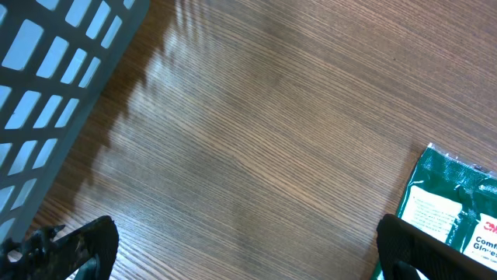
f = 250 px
Query: Figure out the distance from the fingertips to the green glove pack at pixel (447,206). (in inches)
Result: 9.9
